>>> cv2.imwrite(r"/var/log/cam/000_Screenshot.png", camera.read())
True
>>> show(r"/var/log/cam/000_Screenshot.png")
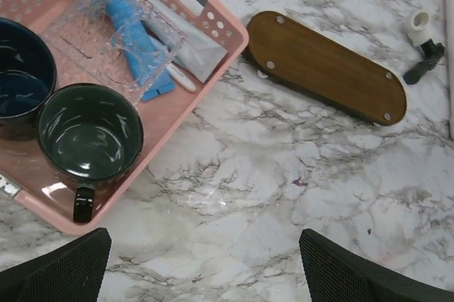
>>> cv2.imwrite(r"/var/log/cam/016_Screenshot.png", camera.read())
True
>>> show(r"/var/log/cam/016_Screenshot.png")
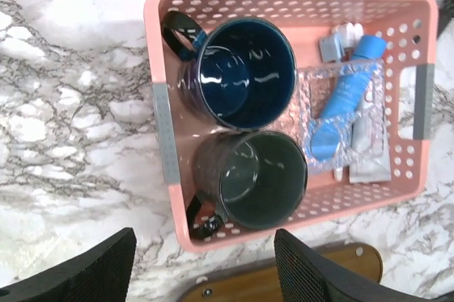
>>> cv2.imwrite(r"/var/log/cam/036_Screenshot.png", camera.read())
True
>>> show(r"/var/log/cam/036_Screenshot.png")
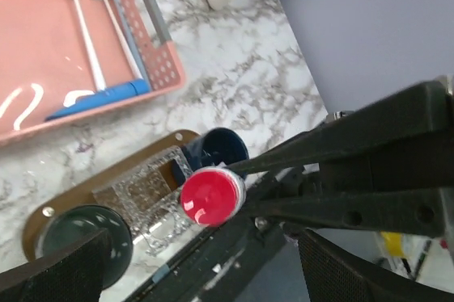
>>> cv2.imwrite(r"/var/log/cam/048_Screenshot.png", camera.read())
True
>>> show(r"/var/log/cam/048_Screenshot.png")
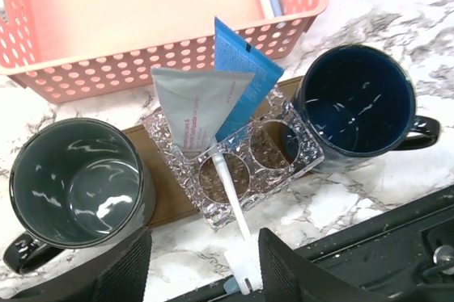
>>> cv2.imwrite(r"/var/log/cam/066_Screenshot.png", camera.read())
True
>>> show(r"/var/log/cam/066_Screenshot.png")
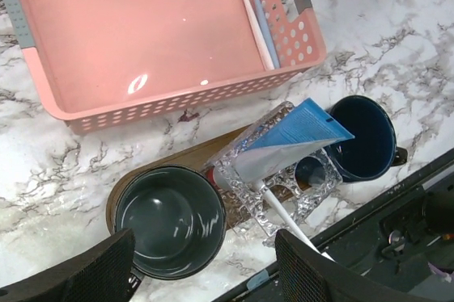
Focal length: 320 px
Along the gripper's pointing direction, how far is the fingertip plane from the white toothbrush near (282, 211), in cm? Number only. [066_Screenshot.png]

9.0

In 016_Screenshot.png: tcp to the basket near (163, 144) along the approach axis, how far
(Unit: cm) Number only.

11.0

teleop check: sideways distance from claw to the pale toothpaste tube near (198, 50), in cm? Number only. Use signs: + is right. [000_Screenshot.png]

-1.8

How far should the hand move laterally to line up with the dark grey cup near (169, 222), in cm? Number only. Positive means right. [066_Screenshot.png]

-4.4

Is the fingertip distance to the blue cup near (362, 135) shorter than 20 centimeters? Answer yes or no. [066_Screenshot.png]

No

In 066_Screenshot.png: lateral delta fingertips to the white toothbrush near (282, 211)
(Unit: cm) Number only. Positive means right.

6.4

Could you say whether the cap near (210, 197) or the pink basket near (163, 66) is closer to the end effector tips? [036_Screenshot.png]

cap

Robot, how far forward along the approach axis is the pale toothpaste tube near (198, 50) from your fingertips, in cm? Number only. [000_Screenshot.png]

30.9

